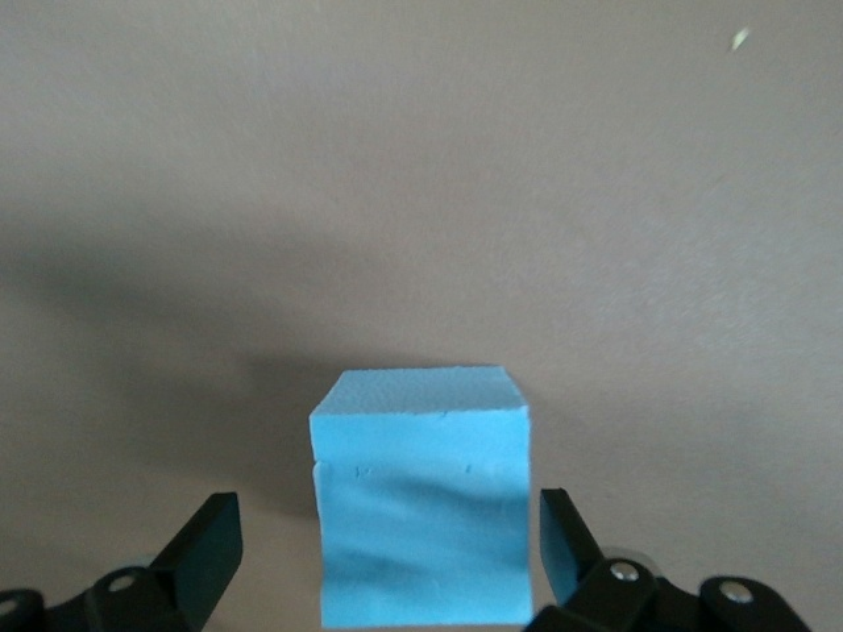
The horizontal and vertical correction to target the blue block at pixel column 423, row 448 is 0.010 m right and 0.032 m up.
